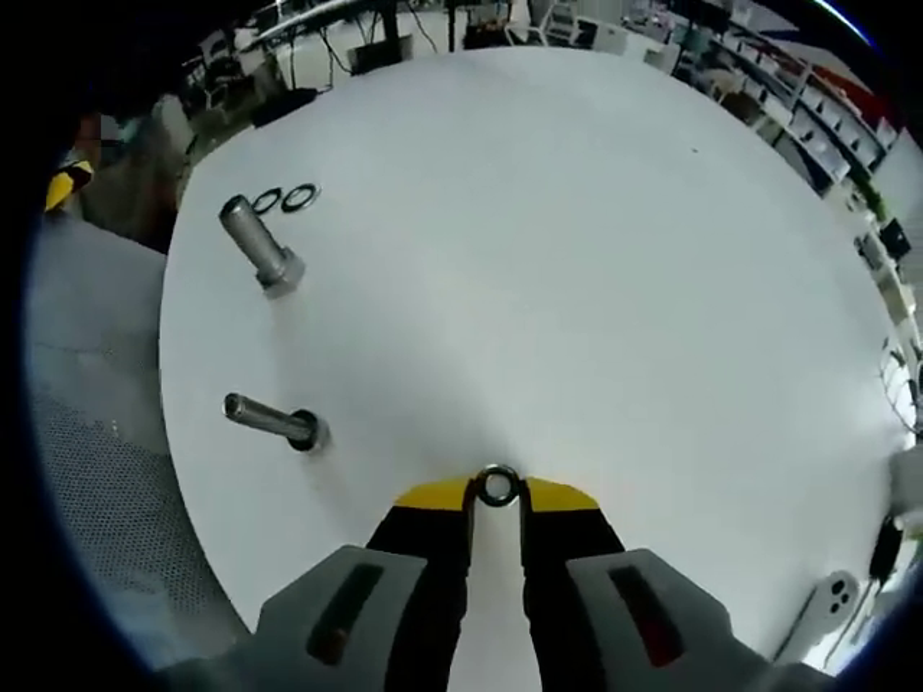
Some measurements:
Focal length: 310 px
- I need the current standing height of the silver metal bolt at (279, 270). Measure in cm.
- 6.7 cm
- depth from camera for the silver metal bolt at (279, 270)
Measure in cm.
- 14.8 cm
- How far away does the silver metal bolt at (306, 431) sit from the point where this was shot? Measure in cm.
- 11.3 cm
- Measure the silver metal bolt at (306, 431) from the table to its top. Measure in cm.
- 6.4 cm
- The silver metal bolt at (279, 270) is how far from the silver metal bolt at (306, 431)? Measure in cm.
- 9.9 cm
